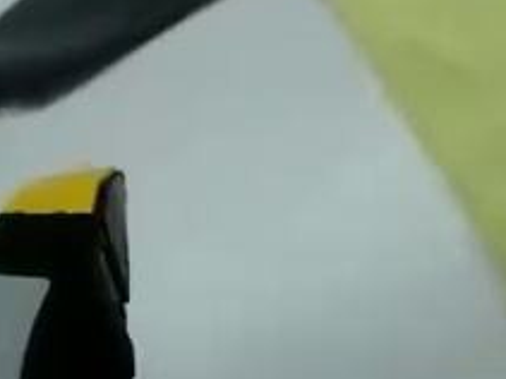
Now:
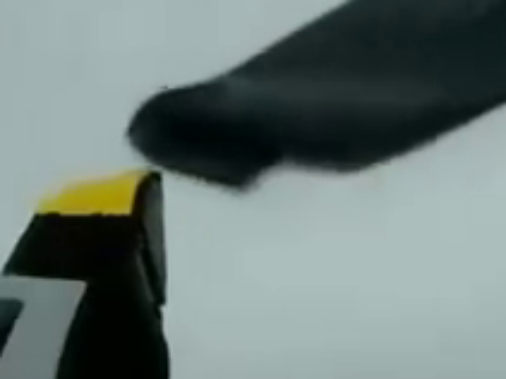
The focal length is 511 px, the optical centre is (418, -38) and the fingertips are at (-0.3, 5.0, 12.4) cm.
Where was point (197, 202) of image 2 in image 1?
out of view
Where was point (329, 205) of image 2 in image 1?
[30, 137]
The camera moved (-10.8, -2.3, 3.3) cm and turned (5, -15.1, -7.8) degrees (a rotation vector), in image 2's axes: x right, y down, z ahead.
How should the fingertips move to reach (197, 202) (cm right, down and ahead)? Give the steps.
Match in image 1: out of view, so can't triangulate
Depth ≈ 19.6 cm
Right of the camera ≈ -9.9 cm
Down from the camera ≈ 10.8 cm
From the fingertips = (right, down, depth) - fingertips = (-9.9, 10.8, 19.6) - (-0.3, 5.0, 12.4) = (-9.6, 5.8, 7.2) cm
Between the fingers? no
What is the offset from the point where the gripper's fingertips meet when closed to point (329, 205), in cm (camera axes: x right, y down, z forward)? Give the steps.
Match in image 1: (30, 137)
Lens distortion: too large to triangulate
Depth ≈ 19.6 cm
Right of the camera ≈ -3.7 cm
Down from the camera ≈ 10.2 cm
From the fingertips = (right, down, depth) - fingertips = (-3.7, 10.2, 19.6) - (-0.3, 5.0, 12.4) = (-3.4, 5.2, 7.2) cm
Between the fingers? no
